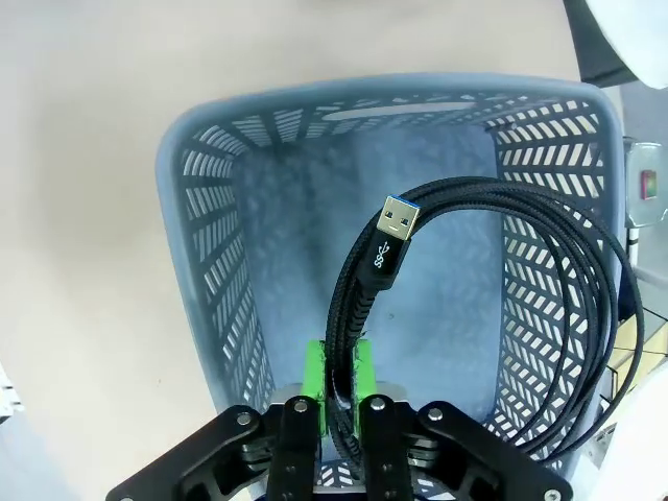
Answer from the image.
Camera-to-surface at (44, 299) range? A rough figure will do.
25 centimeters
Can you estimate how far the surface at (304, 60) is from the surface at (318, 137)? A rough figure will do.
6 centimeters
Does the surface at (389, 247) sit beyond the 9.9 centimeters mark from the camera?
yep
depth of the surface at (304, 60)
A rough figure will do.
24 centimeters
how far away is the surface at (498, 70) from the surface at (44, 299)
A rough figure will do.
42 centimeters
So how far away from us is the surface at (318, 137) in this picture? A rough figure will do.
25 centimeters
Range to the surface at (70, 161)? A rough figure will do.
23 centimeters
